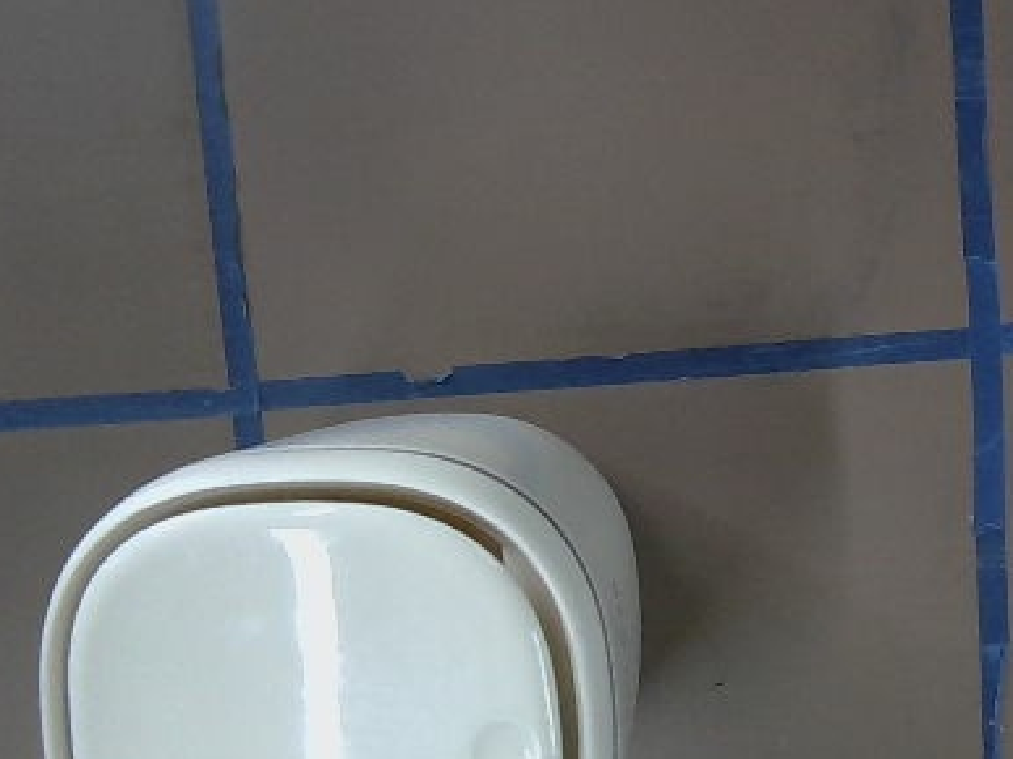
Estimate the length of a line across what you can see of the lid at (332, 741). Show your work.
Physical span ≈ 10.9 cm
Edge pixels: (75, 756), (558, 729)
Apparent span = sqrt((558 - 75)^2 + (756 - 729)^2) = 484 px
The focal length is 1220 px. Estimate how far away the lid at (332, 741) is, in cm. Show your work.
Distance from the camera = focal length * physical span / apparent span = 1220 * 10.9 / 484 = 27.5 cm
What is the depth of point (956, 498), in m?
0.39
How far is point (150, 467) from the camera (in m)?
0.40
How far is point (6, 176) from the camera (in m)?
0.39
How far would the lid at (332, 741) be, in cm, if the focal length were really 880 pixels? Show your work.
Distance from the camera = focal length * physical span / apparent span = 880 * 10.9 / 484 = 19.8 cm
